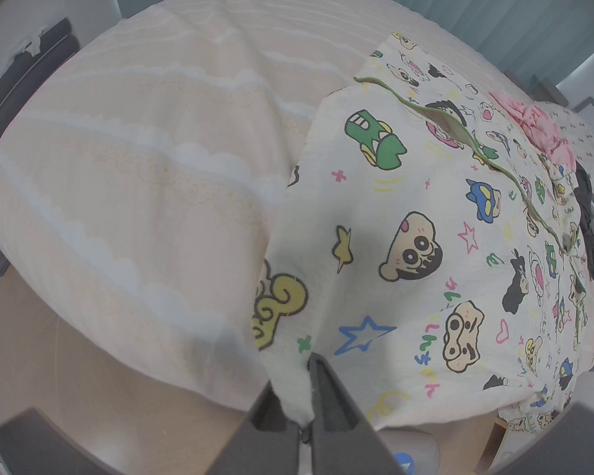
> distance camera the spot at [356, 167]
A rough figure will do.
10 cm
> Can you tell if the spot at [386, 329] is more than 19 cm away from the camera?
no
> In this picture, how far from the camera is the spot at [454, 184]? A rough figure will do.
12 cm
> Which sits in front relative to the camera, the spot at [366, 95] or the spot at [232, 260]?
the spot at [232, 260]
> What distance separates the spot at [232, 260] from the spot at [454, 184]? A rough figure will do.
16 cm
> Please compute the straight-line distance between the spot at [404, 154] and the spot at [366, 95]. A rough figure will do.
5 cm
